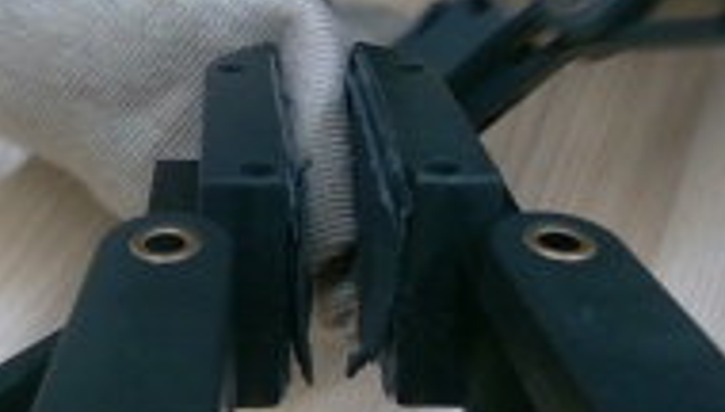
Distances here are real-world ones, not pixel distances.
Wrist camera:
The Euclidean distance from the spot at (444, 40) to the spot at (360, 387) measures 6 cm.
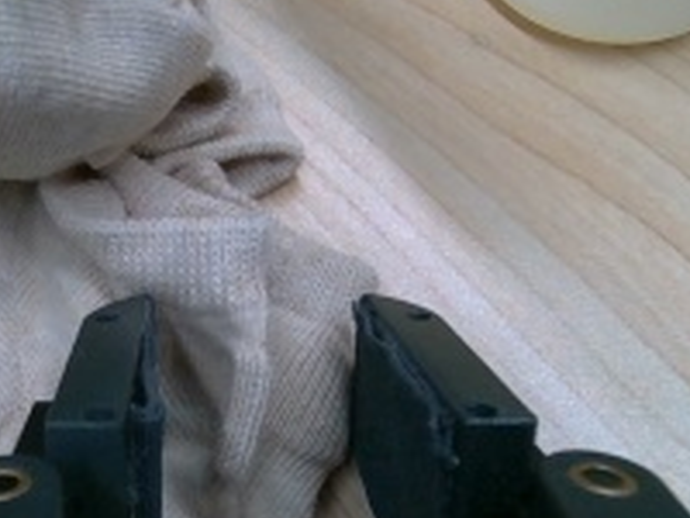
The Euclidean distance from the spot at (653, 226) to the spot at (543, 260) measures 2 cm.
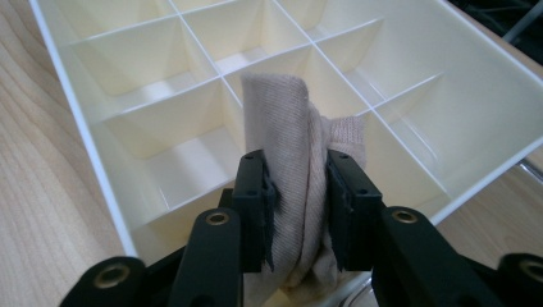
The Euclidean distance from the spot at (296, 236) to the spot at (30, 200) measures 17 cm.
